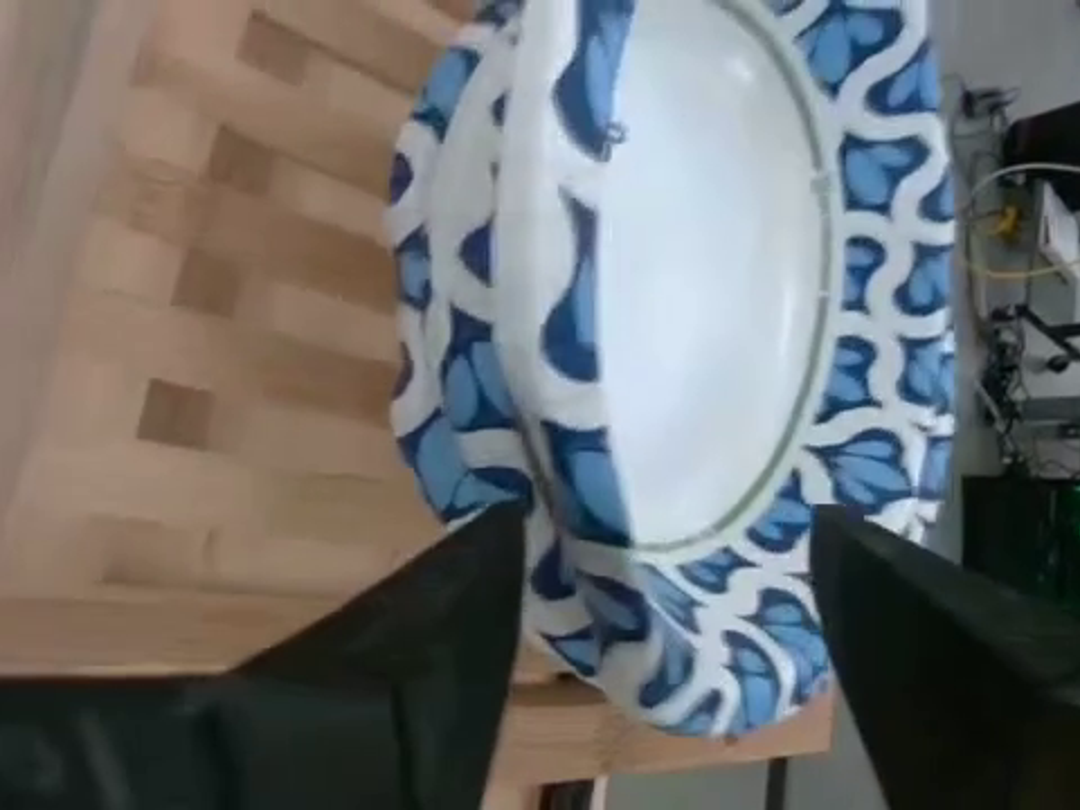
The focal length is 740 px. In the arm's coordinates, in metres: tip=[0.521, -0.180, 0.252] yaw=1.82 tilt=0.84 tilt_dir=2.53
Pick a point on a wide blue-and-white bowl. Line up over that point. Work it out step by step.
Wide blue-and-white bowl: pixel (660, 293)
Where the gripper would land: (617, 531)
Error right in the image ≈ 0.061 m
Error up in the image ≈ 0.064 m
Image right, in the arm's axes = (cos(yaw), sin(yaw)) = (cos(1.82), sin(1.82)) = (-0.247, 0.969)
Image up, in the arm's axes = (-sin(yaw), cos(yaw)) = (-0.969, -0.247)
Move = error right × image right + error up × image up = 0.061 × (-0.247, 0.969) + 0.064 × (-0.969, -0.247) = (-0.077, 0.043) m
Target = tip + move = (0.521, -0.180) + (-0.077, 0.043) = (0.444, -0.137) m
Length of the move = √((-0.077)² + 0.043²) = 0.088 m
Lined up to begin with (within 0.02 m)? 0.088 ≥ 0.02, so no
